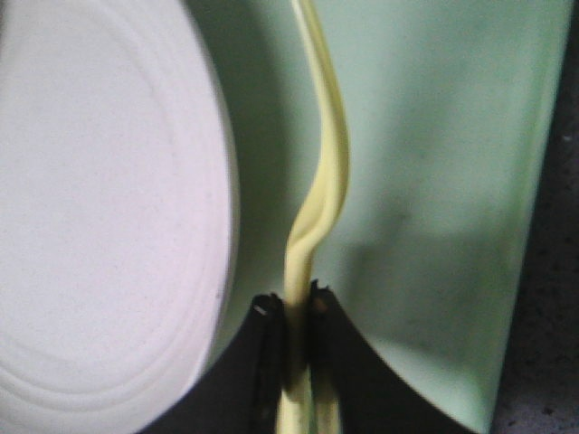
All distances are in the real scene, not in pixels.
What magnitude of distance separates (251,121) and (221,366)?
9.0 centimetres

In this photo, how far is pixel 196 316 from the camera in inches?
6.13

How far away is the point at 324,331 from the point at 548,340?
73 millimetres

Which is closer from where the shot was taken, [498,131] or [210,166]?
[498,131]

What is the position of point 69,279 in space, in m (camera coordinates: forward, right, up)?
(0.189, -0.092, -0.031)

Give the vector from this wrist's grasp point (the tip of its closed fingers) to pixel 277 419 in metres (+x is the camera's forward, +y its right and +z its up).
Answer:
(-0.025, -0.005, -0.012)

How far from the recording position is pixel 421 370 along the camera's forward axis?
0.449 feet

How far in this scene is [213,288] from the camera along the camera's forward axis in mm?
138

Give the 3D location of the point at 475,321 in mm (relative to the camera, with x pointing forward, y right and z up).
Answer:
(129, 54, -33)

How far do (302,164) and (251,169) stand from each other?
0.018 m

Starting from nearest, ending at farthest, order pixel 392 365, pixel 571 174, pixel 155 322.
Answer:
pixel 571 174 < pixel 392 365 < pixel 155 322

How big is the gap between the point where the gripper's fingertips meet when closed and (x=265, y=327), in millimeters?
26

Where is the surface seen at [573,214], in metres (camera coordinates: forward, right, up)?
(0.118, 0.075, -0.002)

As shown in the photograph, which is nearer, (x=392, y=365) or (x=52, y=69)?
(x=392, y=365)

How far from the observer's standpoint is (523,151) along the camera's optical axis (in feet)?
0.384

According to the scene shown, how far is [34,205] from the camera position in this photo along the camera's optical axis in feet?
0.629

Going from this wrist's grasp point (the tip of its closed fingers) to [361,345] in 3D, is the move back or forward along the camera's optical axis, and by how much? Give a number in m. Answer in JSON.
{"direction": "back", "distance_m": 0.031}

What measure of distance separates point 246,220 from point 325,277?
3.3 centimetres

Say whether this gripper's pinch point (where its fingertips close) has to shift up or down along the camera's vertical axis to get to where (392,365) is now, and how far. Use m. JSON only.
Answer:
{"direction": "down", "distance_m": 0.018}

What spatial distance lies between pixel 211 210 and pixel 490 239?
0.089 m

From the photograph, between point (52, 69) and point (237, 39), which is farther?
point (52, 69)

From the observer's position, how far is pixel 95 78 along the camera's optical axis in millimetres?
171

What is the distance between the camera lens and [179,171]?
16.2 centimetres

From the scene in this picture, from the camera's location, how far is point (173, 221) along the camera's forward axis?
0.166m

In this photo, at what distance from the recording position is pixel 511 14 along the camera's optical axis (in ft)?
0.386

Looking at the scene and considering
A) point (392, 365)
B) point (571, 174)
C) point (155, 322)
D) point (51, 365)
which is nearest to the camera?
point (571, 174)

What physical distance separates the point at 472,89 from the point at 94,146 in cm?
13.7
